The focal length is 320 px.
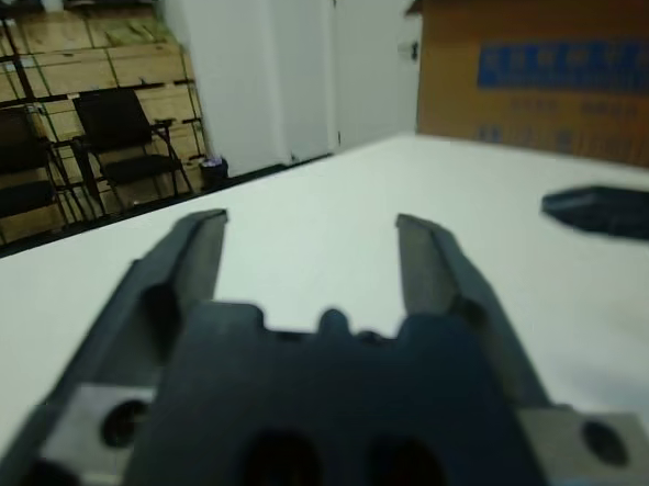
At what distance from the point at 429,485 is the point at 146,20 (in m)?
3.100

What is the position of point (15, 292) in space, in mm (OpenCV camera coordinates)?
(-351, 56, 348)

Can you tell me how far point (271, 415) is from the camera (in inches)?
1.86

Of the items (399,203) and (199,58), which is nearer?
(399,203)

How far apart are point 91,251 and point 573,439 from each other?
51.4 centimetres

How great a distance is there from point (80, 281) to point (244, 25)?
8.996 feet

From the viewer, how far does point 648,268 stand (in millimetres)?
334

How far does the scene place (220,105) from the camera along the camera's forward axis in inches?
101.75

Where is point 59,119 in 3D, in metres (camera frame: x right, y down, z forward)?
(-1.732, -0.815, 2.041)

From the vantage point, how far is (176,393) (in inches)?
1.94

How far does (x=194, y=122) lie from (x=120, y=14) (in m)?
0.833

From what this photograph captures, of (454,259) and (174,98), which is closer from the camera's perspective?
(454,259)

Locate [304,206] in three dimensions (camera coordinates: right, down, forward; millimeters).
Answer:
(-32, -57, 513)

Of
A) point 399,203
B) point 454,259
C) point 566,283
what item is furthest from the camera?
point 399,203

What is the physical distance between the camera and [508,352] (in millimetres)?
73

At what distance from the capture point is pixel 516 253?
1.213 ft

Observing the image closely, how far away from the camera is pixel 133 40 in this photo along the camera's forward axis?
2217 millimetres

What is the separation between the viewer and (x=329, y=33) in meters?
2.805

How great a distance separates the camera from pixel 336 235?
0.425 metres

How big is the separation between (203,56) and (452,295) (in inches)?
112.27

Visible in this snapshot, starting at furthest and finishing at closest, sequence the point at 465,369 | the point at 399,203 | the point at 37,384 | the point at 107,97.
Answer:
the point at 107,97
the point at 399,203
the point at 37,384
the point at 465,369

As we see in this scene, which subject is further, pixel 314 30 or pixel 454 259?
pixel 314 30

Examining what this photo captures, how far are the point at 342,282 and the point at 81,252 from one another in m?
0.360
